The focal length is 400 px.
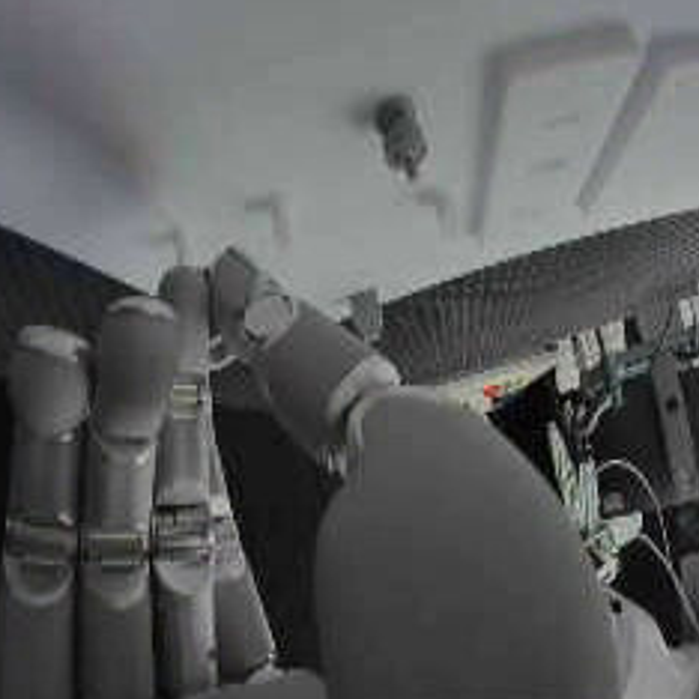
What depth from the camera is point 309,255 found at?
0.652ft

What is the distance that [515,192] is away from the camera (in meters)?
0.18

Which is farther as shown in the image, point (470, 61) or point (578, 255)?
point (578, 255)

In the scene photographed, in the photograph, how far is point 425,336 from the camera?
1.338ft

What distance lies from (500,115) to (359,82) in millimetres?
51

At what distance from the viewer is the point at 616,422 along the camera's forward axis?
1.07 m

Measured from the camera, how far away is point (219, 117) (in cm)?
11.0

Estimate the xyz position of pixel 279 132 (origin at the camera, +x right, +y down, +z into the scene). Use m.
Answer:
(-0.021, -0.056, 0.123)

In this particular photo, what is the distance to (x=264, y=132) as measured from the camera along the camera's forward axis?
121mm

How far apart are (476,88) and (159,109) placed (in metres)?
0.10

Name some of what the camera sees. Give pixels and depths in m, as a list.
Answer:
- small peg [398, 129]: 0.122 m

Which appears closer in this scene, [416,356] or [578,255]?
[578,255]

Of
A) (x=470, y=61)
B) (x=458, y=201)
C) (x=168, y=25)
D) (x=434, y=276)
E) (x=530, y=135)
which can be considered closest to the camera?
(x=168, y=25)

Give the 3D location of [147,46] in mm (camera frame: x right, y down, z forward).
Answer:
(-45, -61, 81)

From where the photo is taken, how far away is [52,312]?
164mm

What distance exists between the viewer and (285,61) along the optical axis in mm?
100

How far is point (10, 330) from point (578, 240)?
1.186 feet

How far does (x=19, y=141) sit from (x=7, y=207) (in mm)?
26
